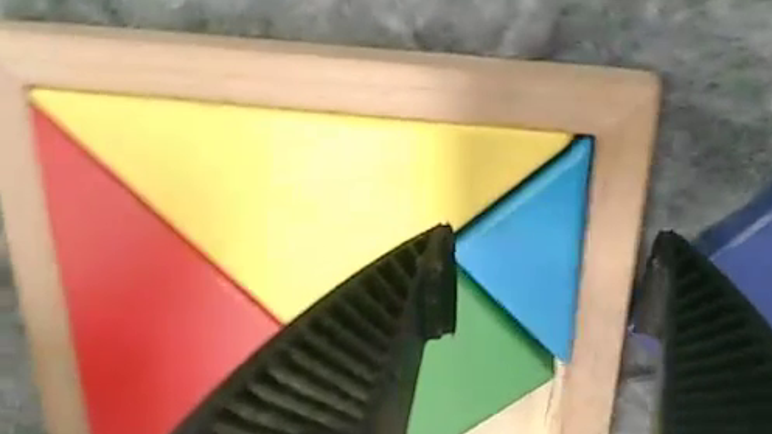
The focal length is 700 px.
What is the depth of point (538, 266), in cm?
13.4
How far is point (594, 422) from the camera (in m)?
0.148
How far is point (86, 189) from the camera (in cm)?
13.6
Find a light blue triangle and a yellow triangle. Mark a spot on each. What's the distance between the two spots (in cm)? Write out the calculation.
Light blue triangle: pixel (536, 241), depth ≈ 13.2 cm
Yellow triangle: pixel (297, 189), depth ≈ 13.3 cm
Offset in the image plane ≈ 4.6 cm
Depth offset = 13.3 - 13.2 = 0.1 cm
Distance = √(offset in the image plane² + depth offset²) = √(4.6² + 0.1²) = 4.6 cm
